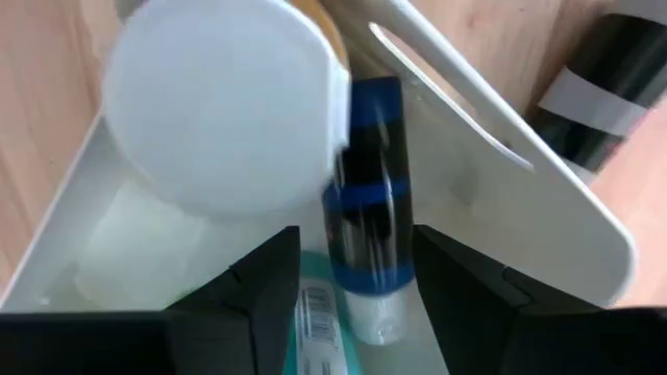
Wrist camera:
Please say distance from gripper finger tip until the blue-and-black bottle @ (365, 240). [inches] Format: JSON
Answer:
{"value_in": 0.3}
